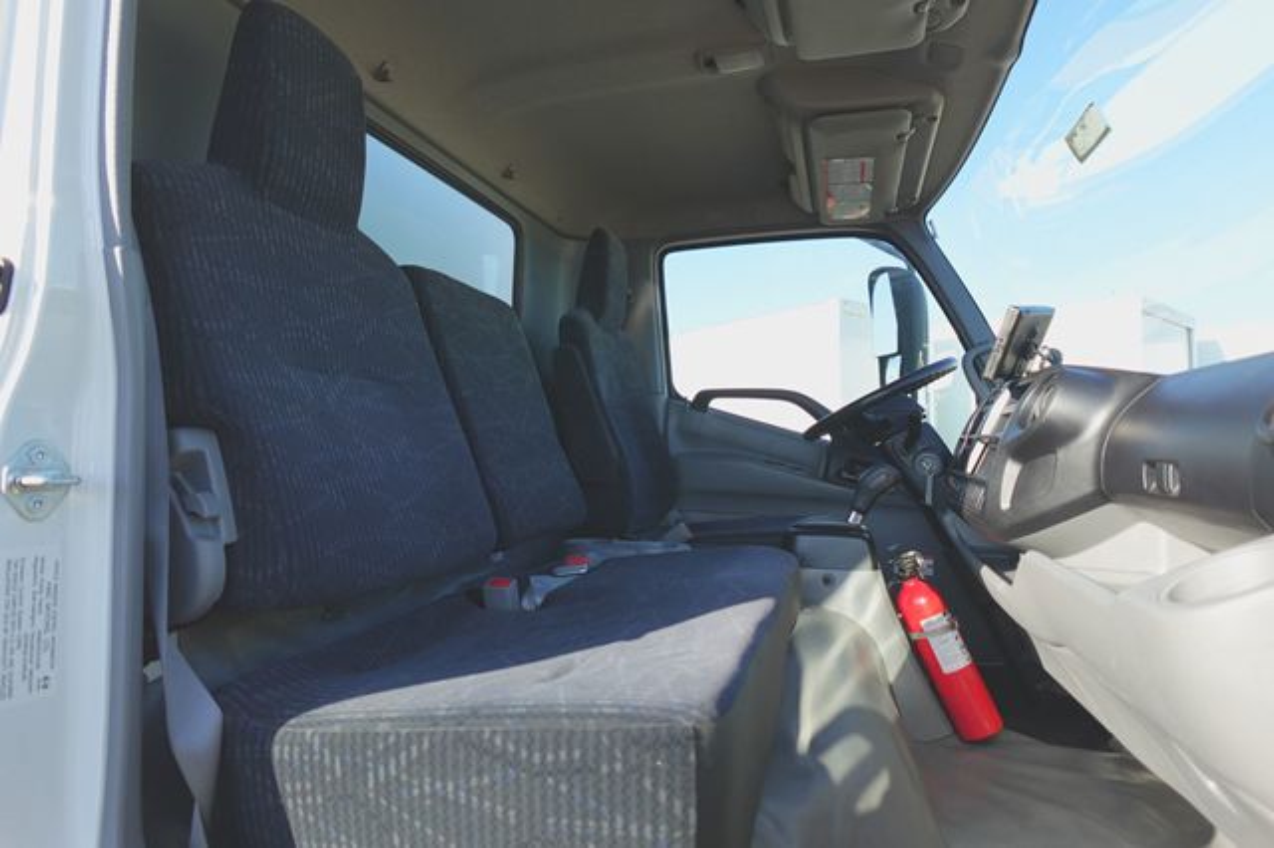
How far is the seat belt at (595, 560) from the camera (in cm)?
131.9
